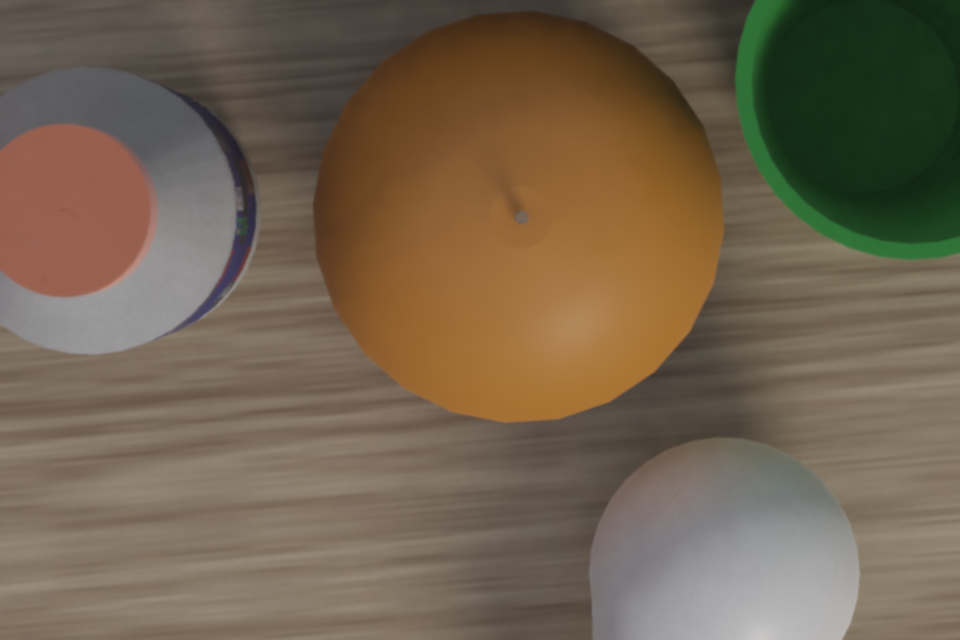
**what depth is the bottle at 117,210 at
Report lengths in metres.**
around 0.539 metres

**Give me the range from the camera to the surface at 549,88. Report lengths in metres.**
around 0.584 metres

**What depth does the camera see the surface at 709,474 at in metres?**
around 0.612 metres

**What is the distance between the surface at 709,474 and the bottle at 117,210, measured point to point in metres?**
around 0.138 metres

**Looking at this photo, what's the depth of the surface at 522,178 in metres?**
around 0.579 metres

